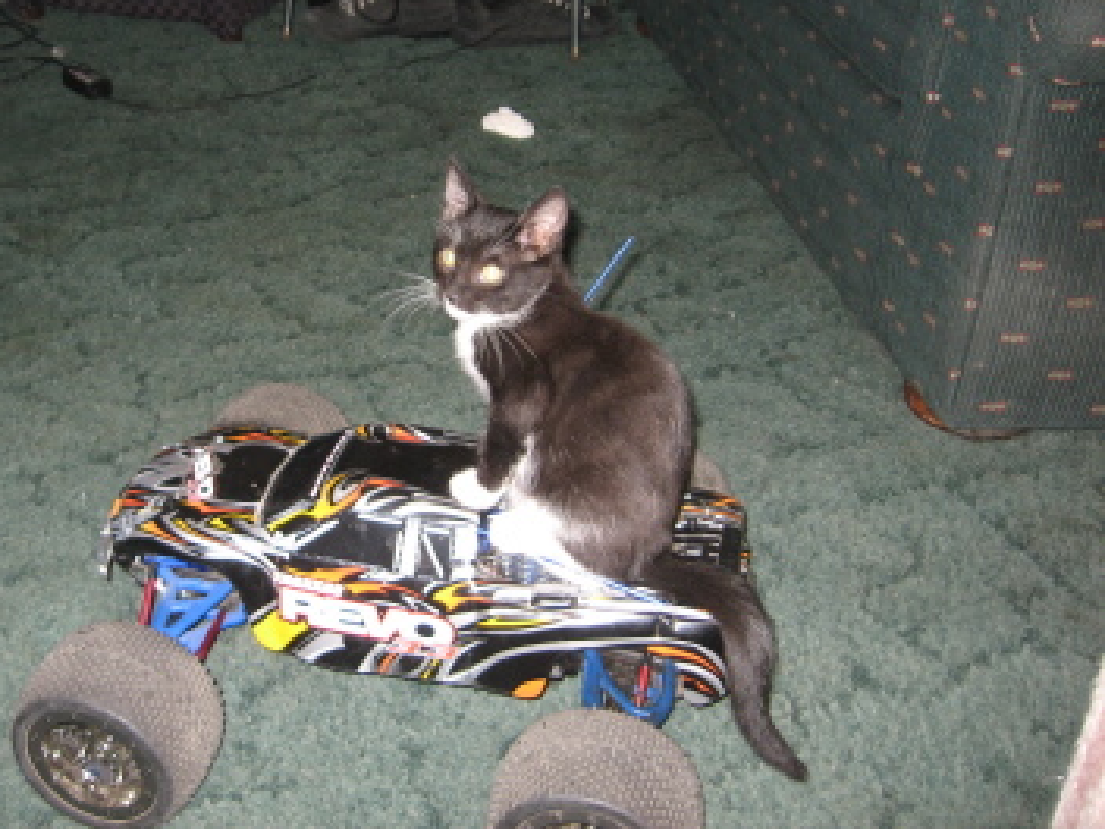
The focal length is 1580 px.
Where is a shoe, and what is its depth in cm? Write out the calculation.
Position in the image: (525, 14)
Opposite edges: (459, 17), (613, 14)
Apparent size = √((613 - 459)² + (17 - 14)²) = 154 px
Actual size ≈ 24.1 cm
Depth = focal length · actual size / apparent size = 1580 · 24.1 / 154 = 247.3 cm
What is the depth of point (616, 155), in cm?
217.7
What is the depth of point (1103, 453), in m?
1.691
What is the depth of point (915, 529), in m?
1.628
